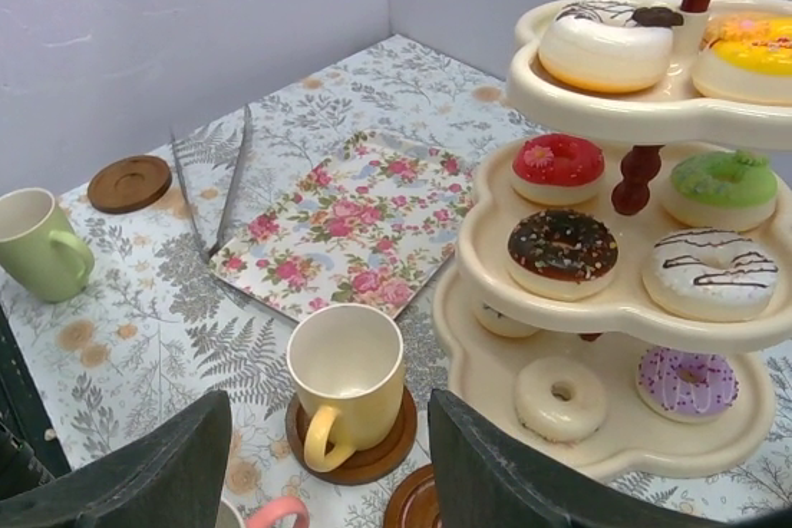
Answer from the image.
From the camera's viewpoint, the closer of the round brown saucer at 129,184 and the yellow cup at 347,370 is the yellow cup.
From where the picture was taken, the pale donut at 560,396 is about 45.3 cm away.
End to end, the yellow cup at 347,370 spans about 10.9 cm.
